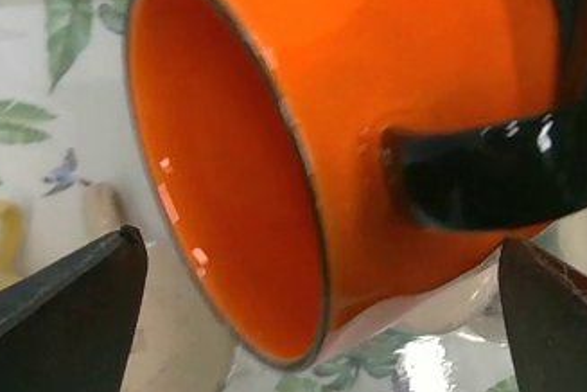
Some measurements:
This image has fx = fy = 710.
1. As pictured, is the curved handle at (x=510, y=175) to the left or the right of the gripper fingers?
right
2. Is the orange mug on the right-hand or left-hand side of the curved handle in this picture?
left
3. As seen in the frame, should the curved handle be carried up or down to reach the orange mug?
up
